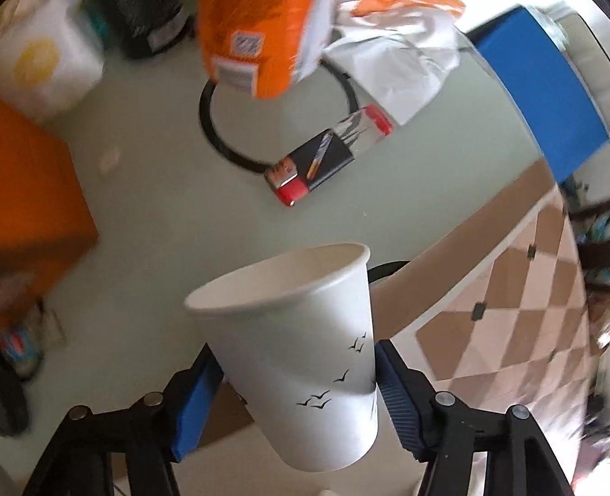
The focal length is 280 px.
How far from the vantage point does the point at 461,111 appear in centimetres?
18.2

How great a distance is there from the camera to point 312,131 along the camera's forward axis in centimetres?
15.8

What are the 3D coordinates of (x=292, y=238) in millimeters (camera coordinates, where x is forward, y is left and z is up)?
(153, 7, 5)

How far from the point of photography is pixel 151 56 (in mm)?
144

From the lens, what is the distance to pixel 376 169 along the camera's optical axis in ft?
0.538

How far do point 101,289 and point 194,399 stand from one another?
0.107 meters

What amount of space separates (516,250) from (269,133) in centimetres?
21.0

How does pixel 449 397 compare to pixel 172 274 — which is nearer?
pixel 449 397

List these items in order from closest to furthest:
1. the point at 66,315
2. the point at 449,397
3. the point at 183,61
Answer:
the point at 449,397 < the point at 66,315 < the point at 183,61

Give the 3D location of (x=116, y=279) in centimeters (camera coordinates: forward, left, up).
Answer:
(13.4, 10.9, -1.7)

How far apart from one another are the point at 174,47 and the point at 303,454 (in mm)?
256

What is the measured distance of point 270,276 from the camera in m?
0.132

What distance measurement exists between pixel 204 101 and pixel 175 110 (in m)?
0.019

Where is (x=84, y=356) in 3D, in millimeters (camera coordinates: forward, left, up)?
(125, 141, -66)

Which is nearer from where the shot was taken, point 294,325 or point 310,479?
point 294,325

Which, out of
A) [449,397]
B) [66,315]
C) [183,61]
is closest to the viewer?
[449,397]

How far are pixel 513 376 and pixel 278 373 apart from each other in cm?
23.4

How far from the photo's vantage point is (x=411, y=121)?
0.170m

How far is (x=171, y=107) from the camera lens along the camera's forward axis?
14.5 centimetres

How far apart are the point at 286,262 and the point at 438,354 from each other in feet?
0.405

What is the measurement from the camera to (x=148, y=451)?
0.046 meters

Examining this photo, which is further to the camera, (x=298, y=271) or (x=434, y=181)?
(x=434, y=181)

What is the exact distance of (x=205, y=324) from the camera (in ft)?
0.259
